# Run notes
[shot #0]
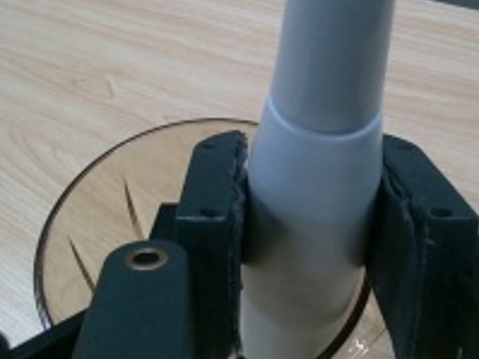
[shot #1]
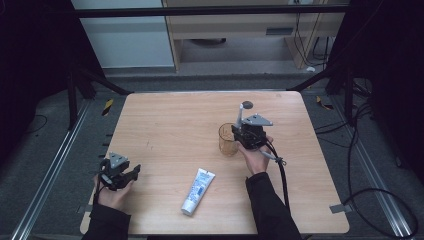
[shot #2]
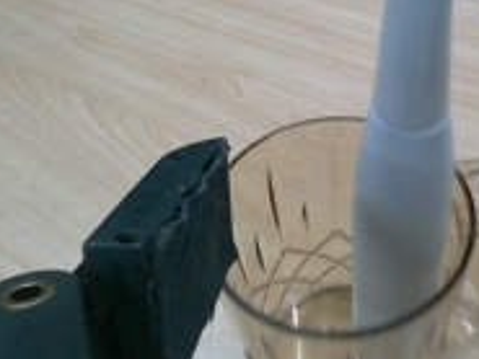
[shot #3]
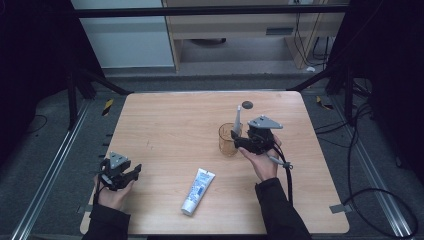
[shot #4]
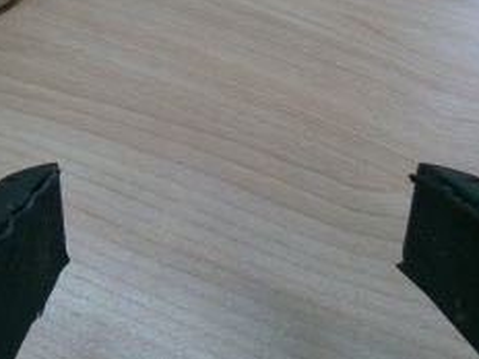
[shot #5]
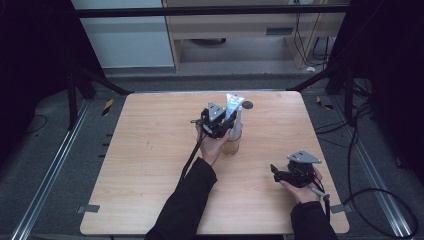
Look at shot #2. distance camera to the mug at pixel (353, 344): 5.3 inches.
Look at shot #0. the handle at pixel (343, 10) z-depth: 2.7 inches.
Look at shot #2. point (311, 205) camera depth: 8.2 inches.
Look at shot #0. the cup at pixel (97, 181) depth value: 5.5 inches.
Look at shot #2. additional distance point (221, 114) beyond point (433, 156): 8.6 inches.
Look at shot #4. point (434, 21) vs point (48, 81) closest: Point (48, 81).
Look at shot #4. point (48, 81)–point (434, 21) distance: 7.3 inches.
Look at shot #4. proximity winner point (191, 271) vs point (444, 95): Point (191, 271).
